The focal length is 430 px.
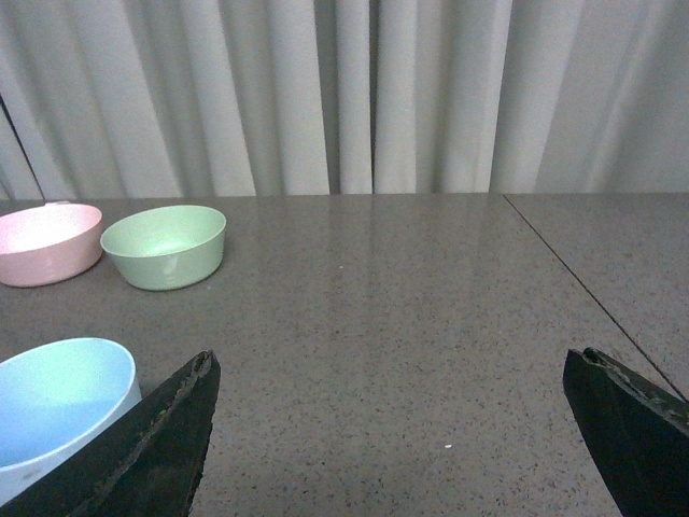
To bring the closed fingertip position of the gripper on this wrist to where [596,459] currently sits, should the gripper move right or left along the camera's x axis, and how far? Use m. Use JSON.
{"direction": "right", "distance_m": 0.046}

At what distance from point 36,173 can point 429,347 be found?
0.62 metres

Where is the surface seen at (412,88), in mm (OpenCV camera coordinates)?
(90, -232, 568)

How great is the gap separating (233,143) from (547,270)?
436mm

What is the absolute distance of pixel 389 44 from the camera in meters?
0.53

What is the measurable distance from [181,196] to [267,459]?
0.49 metres

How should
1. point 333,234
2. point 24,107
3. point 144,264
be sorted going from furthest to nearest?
point 24,107 > point 333,234 > point 144,264

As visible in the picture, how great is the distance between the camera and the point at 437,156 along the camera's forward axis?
25.11 inches

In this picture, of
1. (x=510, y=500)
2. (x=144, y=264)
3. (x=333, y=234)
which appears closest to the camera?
(x=510, y=500)

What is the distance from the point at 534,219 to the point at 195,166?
19.07 inches

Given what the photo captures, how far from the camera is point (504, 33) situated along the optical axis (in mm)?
526

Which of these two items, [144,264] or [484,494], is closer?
[484,494]

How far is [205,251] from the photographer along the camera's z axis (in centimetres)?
40.2

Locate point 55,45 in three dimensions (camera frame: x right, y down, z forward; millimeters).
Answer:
(-370, -278, 542)

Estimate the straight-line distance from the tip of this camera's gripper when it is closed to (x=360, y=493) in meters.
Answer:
0.17

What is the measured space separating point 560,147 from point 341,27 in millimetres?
357

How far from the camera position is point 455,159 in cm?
61.8

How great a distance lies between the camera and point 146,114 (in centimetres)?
57.8

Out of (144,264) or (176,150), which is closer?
(144,264)

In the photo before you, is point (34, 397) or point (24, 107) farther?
point (24, 107)

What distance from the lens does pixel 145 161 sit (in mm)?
612

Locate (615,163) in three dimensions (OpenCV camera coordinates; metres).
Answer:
(0.414, -0.154, 0.651)

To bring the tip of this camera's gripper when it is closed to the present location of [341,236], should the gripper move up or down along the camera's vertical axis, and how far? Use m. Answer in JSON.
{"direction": "up", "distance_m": 0.055}

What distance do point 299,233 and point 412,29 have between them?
0.29 metres

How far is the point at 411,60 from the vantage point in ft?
1.79

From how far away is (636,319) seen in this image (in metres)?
0.37

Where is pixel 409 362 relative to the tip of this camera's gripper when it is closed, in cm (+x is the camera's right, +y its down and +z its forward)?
(4.0, 5.1, 22.0)
